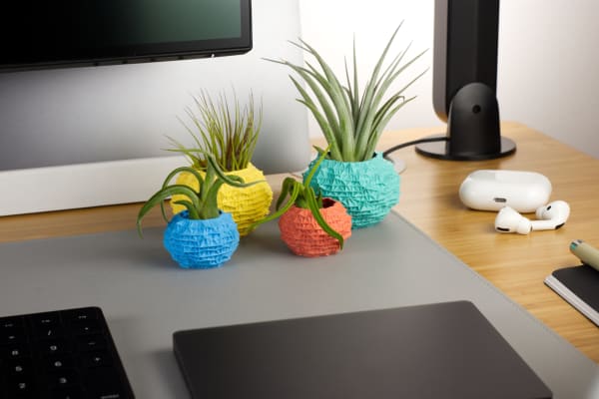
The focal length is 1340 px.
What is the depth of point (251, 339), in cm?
70.5
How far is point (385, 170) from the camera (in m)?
0.878
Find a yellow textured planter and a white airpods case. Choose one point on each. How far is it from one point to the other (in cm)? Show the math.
Yellow textured planter: pixel (237, 198), depth ≈ 85.4 cm
White airpods case: pixel (505, 190), depth ≈ 91.0 cm
Gap across the image ≈ 18.0 cm
Depth gap = 91.0 − 85.4 = 5.6 cm
Straight-line distance = √(gap across the image² + depth gap²) = √(18.0² + 5.6²) = 18.9 cm
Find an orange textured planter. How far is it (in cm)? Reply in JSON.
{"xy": [310, 229], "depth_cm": 82.2}
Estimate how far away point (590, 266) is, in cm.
80.3
